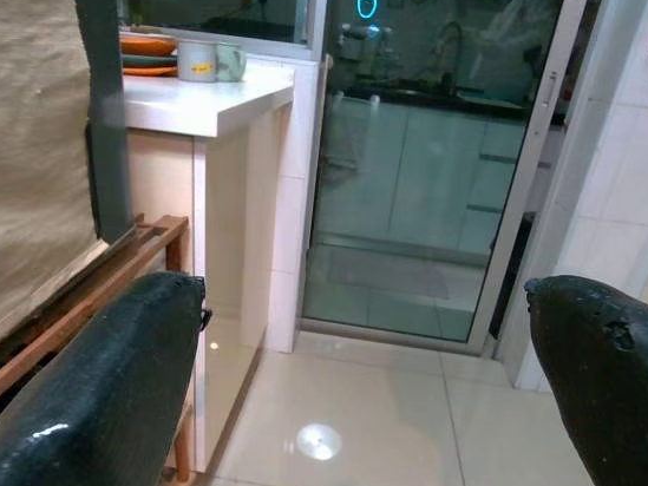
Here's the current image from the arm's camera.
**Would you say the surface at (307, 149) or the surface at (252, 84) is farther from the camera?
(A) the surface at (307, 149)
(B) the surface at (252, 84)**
A

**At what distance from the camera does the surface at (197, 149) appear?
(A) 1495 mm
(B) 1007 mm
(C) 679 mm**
C

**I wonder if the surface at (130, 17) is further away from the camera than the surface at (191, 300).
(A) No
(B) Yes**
B

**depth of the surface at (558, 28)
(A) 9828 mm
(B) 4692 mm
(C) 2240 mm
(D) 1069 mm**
D

